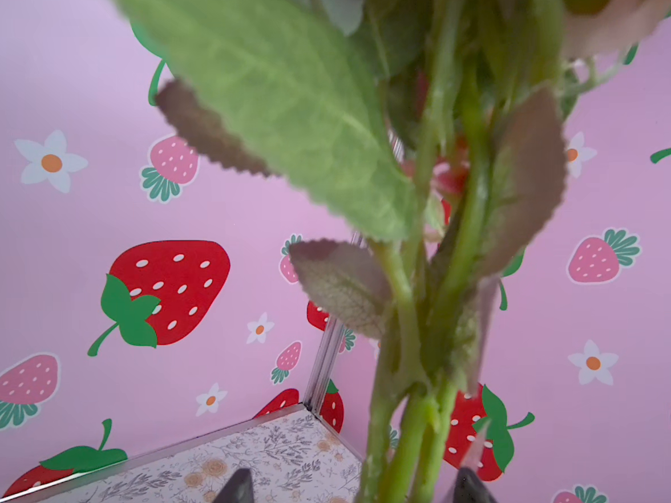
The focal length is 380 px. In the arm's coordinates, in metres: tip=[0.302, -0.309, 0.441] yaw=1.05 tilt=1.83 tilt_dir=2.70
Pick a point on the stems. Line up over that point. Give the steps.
Stems: at (407, 443)
Going straight down, the gripper lands at: (359, 481)
Offset right in the image ≈ 0.007 m
Offset up in the image ≈ -0.005 m (as if seen from straight overhead; perspective puts the point's pixel above the landing spot)
Image right, in the arm's axes = (cos(yaw), sin(yaw)) = (cos(1.05), sin(1.05)) = (0.498, 0.867)
Image up, in the arm's axes = (-sin(yaw), cos(yaw)) = (-0.867, 0.498)
Move = offset right × image right + offset up × image up = 0.007 × (0.498, 0.867) + (-0.005) × (-0.867, 0.498) = (0.008, 0.004) m
New position = tip + move = (0.302, -0.309) + (0.008, 0.004) = (0.310, -0.305) m
Length of the move = √(0.008² + 0.004²) = 0.009 m
Lined up before moving (within 0.02 m)? 0.009 < 0.02, so yes
